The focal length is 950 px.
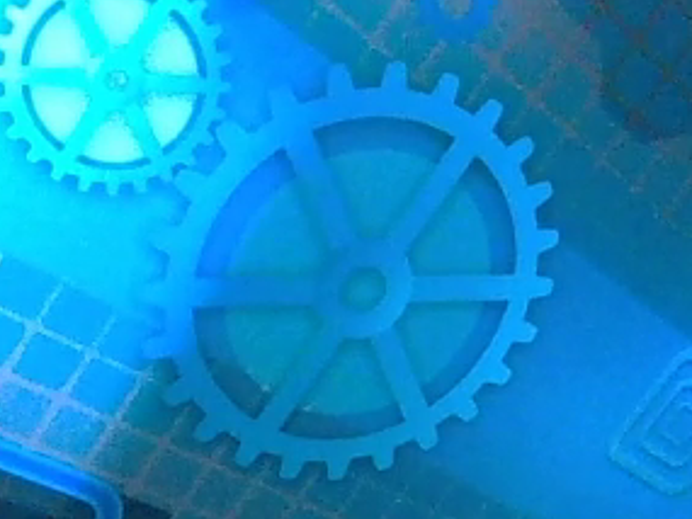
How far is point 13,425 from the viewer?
56.0 cm

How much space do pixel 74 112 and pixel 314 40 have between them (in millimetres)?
139

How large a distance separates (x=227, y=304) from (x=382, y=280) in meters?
0.104

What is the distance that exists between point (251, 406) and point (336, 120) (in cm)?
19.3

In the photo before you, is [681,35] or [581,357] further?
[581,357]

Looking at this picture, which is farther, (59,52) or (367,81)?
(367,81)

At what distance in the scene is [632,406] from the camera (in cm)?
74.3

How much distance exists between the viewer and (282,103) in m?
0.553

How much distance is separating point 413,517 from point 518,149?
285 millimetres

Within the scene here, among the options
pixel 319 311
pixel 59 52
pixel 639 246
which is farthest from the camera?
pixel 639 246

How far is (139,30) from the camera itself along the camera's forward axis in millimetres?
510

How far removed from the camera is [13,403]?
555 millimetres

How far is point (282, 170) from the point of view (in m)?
0.568

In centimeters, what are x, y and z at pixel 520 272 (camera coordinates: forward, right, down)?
(65.7, 12.1, 1.0)

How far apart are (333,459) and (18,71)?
0.328 m

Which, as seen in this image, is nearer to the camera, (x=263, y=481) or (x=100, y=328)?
(x=100, y=328)

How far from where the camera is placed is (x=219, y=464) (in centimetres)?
62.3

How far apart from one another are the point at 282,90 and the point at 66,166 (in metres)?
0.128

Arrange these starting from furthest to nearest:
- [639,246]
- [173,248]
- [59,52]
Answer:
[639,246] > [173,248] > [59,52]

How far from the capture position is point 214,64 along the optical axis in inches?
20.88

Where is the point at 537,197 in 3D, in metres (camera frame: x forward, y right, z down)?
(0.639, 0.128, -0.040)

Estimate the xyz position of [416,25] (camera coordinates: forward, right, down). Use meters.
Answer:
(0.565, 0.041, -0.135)

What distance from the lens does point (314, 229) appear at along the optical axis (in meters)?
0.588
